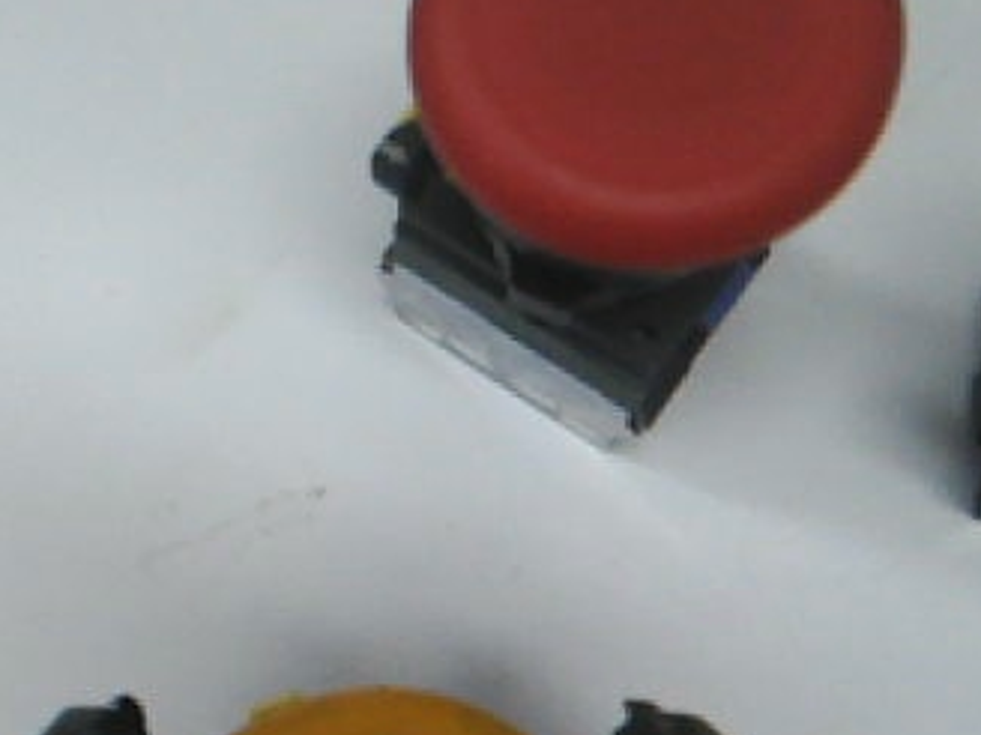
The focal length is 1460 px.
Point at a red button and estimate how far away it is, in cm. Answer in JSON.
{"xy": [656, 46], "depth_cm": 11.3}
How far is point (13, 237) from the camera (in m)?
0.191
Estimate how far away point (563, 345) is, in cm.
15.5
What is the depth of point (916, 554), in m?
0.181
